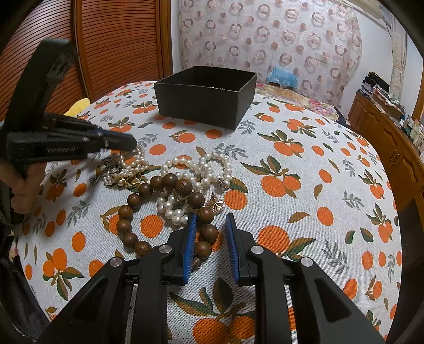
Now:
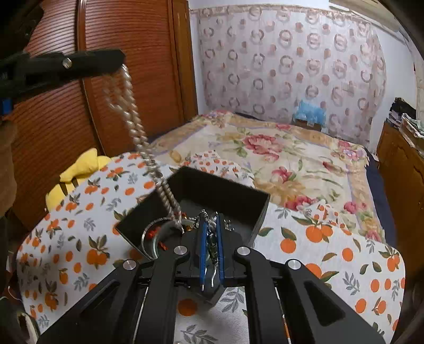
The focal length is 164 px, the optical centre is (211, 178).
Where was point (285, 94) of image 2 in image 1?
[260, 60]
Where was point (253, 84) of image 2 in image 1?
[229, 51]
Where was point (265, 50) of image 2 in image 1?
[243, 21]
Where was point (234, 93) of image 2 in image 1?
[210, 59]
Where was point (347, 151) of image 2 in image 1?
[317, 107]
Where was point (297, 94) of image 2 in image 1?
[271, 61]
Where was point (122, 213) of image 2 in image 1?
[140, 104]
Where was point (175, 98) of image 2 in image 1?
[156, 60]
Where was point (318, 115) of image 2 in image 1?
[291, 80]
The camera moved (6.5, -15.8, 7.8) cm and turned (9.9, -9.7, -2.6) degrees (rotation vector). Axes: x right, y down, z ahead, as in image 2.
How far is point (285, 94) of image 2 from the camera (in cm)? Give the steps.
Same point in image 1: (260, 60)
Lens distortion: too large to triangulate
Estimated depth: about 154.6 cm
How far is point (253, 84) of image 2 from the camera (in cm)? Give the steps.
Same point in image 1: (229, 51)
Lens distortion: too large to triangulate
Estimated depth: about 166.5 cm
